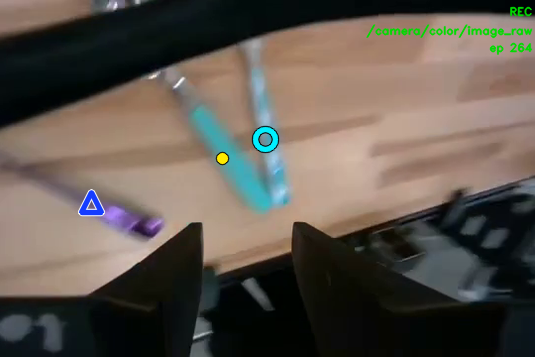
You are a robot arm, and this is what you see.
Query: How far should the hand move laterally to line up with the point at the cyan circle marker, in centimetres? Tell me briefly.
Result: Best guess: 2.2cm right.
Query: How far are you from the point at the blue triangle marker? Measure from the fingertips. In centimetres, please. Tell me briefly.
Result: 14.4cm away.
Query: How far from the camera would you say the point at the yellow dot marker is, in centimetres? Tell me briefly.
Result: Somewhere near 22.8cm.
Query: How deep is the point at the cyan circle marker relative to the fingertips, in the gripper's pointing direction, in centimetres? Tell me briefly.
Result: 14.5cm in the pointing direction.
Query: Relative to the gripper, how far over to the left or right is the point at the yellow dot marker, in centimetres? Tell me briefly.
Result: Close to 1.0cm left.
